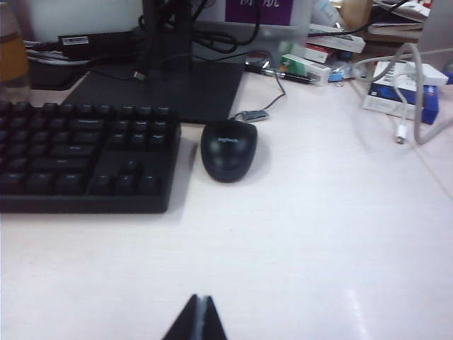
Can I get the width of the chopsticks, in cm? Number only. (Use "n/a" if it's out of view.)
n/a
